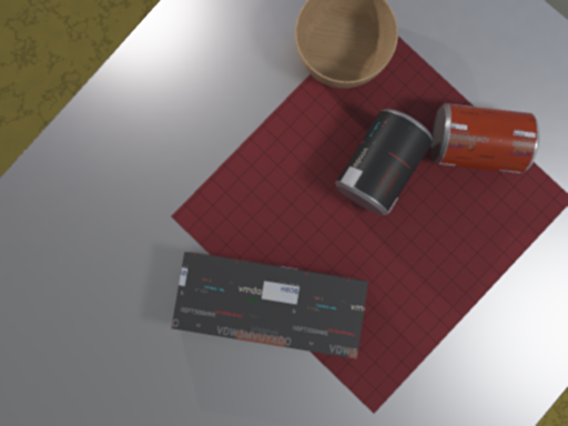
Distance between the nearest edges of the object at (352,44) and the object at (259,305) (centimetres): 22.6 centimeters
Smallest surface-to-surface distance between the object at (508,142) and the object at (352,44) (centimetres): 8.4 centimeters
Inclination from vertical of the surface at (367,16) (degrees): 20°
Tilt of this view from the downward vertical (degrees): 4°
